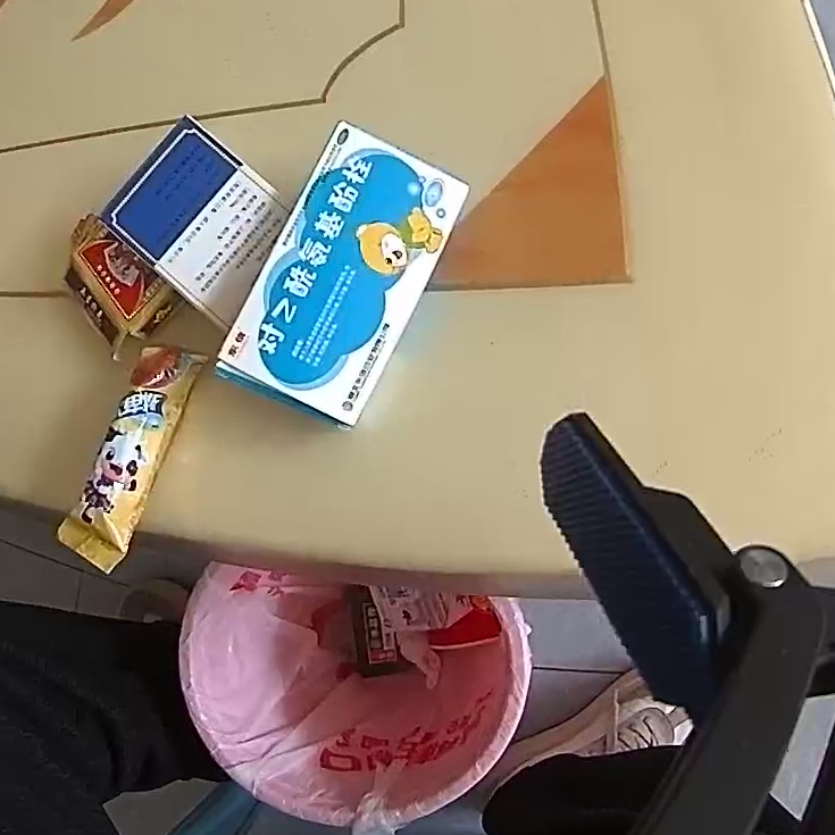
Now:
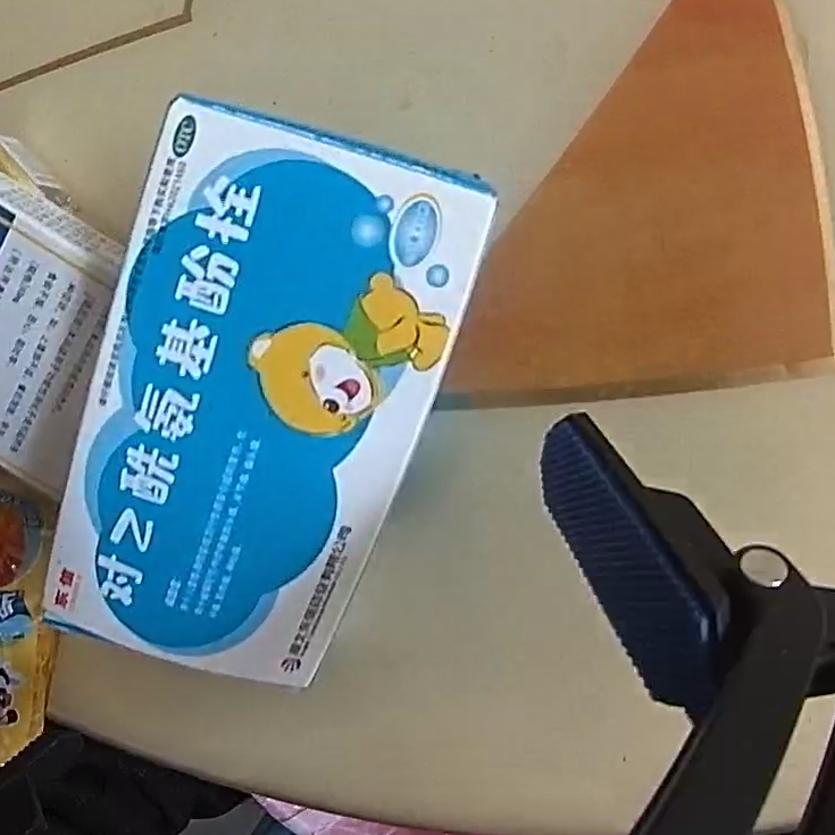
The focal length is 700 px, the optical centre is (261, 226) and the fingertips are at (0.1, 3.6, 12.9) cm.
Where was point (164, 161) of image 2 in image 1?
[332, 145]
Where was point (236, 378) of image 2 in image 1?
[349, 241]
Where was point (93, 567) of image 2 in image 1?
[257, 331]
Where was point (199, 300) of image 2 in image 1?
[338, 205]
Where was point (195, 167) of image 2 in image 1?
[345, 150]
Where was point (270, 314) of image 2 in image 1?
[368, 216]
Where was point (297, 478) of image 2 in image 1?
[368, 293]
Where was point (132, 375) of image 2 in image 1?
[301, 233]
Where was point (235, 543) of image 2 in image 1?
[335, 322]
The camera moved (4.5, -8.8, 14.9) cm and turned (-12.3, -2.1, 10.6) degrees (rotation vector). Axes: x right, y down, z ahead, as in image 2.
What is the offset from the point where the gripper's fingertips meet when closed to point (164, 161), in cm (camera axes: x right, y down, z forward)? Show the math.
Match in image 1: (332, 145)
Lens distortion: small
Corrected for the turn = (332, 145) rotated by (12.3, 2.1, -10.6) degrees = (331, -29)
Parallax in y = -29 - 161 = -190 px
Pixels from centre = -29 - 226 = -255 px
Depth = (focal length · move down - pixels from centre · move ahead) / parallax = (700 · (-8.8) - (-255) · 14.9) / (-190) = (-6160 - (-3799.5)) / (-190) = -2360.5 / (-190) = 12.4 cm
Right of the camera = (x - centre x) · depth / focal length = (164 - 261) · 12.4 / 700 = -1.7 cm
Down from the camera = (y - centre y) · depth / focal length = (161 - 226) · 12.4 / 700 = -1.2 cm
Offset = (right, down, depth) - fingertips = (-1.7, -1.2, 12.4) - (0.1, 3.6, 12.9) = (-1.8, -4.8, -0.5) cm
Is that point where the fingertips would close? no
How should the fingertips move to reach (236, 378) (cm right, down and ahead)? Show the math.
Match in image 1: (349, 241)
Lens distortion: small
Corrected for the turn = (349, 241) rotated by (12.3, 2.1, -10.6) degrees = (364, 70)
Parallax in y = 70 - 378 = -308 px
Pixels from centre = 70 - 226 = -156 px
Depth = (focal length · move down - pixels from centre · move ahead) / parallax = (700 · (-8.8) - (-156) · 14.9) / (-308) = (-6160 - (-2324.4)) / (-308) = -3835.6 / (-308) = 12.5 cm
Right of the camera = (x - centre x) · depth / focal length = (236 - 261) · 12.5 / 700 = -0.4 cm
Down from the camera = (y - centre y) · depth / focal length = (378 - 226) · 12.5 / 700 = 2.7 cm
Offset = (right, down, depth) - fingertips = (-0.4, 2.7, 12.5) - (0.1, 3.6, 12.9) = (-0.5, -0.9, -0.4) cm
Is that point where the fingertips would close? yes
